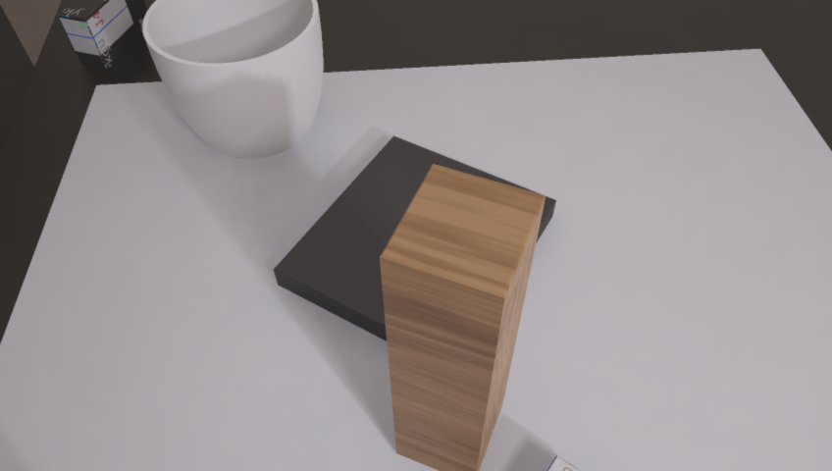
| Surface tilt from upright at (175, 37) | 4 deg |
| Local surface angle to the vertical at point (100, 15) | 0 deg |
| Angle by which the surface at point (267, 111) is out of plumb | 6 deg |
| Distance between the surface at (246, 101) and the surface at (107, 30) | 21.2cm |
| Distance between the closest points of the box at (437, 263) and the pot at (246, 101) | 20.3cm |
